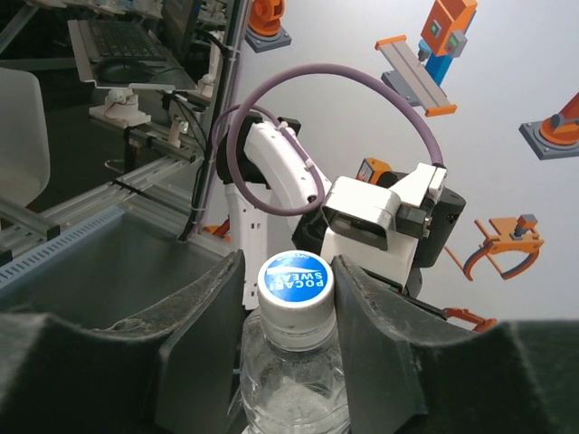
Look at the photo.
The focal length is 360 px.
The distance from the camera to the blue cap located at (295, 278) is 5 inches.
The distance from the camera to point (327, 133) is 29 inches.
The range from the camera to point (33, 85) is 56 inches.
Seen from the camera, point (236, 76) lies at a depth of 29 inches.
